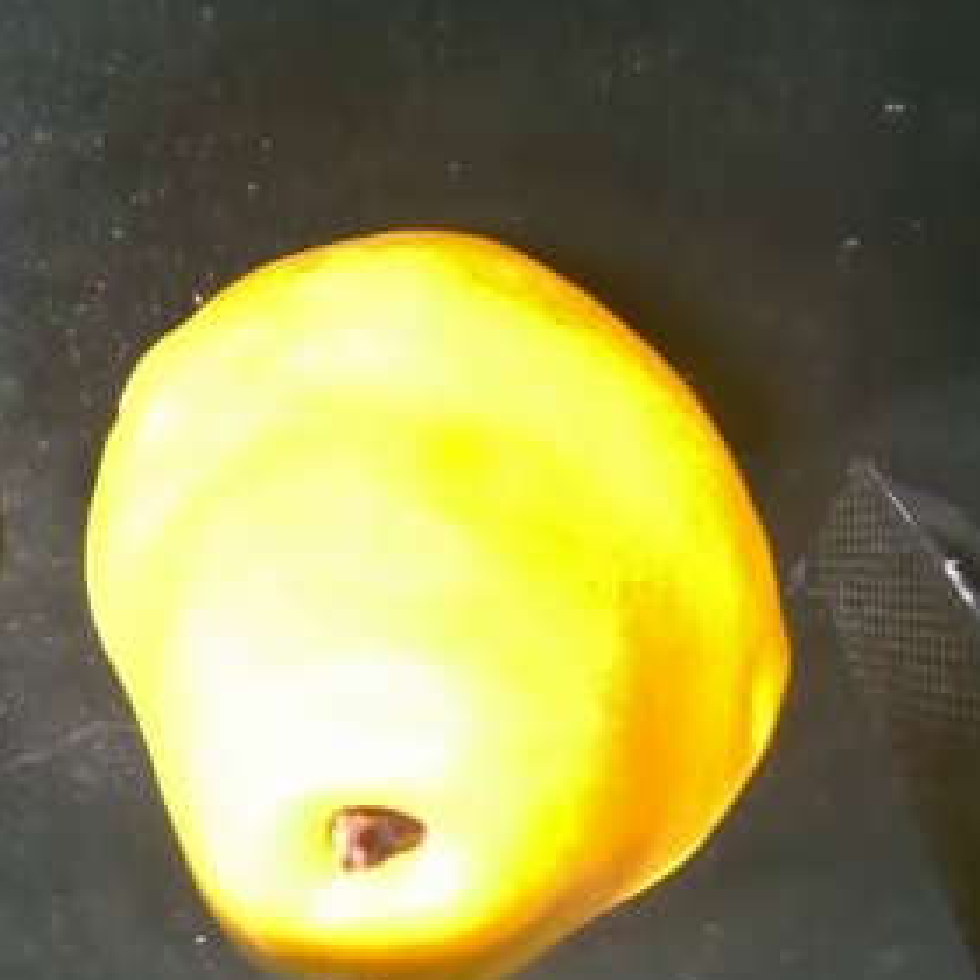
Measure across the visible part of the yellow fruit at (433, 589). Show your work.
Real size ≈ 6.4 cm
Endpoints: (300, 257), (569, 930)
Size in the image = √((569 − 300)² + (930 − 257)²) = 725 px
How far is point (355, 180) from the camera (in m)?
0.118
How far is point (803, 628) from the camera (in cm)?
14.1
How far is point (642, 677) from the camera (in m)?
0.092
